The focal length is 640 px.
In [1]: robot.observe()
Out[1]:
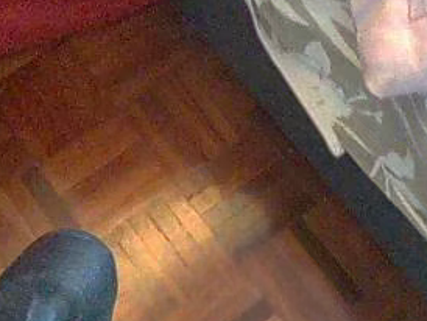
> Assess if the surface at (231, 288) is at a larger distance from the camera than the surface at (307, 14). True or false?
True
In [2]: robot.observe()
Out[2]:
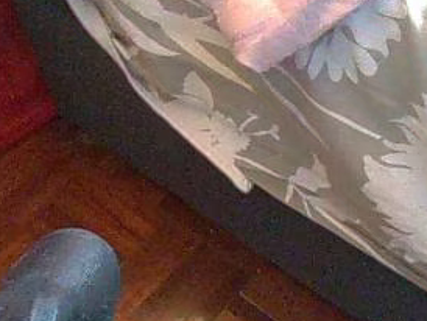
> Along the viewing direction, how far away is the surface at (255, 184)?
The surface at (255, 184) sits about 54.6 centimetres away.
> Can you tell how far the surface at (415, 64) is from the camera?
It's roughly 36.2 centimetres from the lens.
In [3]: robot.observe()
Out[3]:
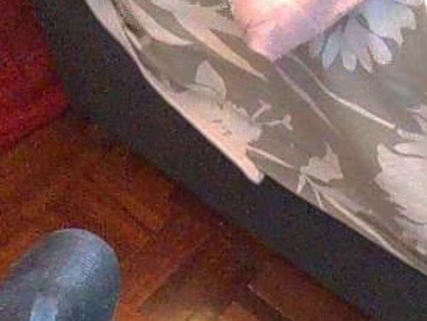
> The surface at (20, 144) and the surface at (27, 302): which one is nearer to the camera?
the surface at (27, 302)
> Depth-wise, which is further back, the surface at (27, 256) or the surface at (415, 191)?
the surface at (415, 191)
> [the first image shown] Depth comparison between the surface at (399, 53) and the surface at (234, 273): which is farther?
The more distant is the surface at (234, 273).
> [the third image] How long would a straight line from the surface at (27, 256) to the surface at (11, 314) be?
Somewhere around 2.2 centimetres.
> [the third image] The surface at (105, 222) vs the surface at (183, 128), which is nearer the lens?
The surface at (183, 128).
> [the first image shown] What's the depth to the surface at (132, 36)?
It's roughly 85.3 centimetres from the lens.
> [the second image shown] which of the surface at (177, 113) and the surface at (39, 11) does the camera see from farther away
It's the surface at (39, 11).
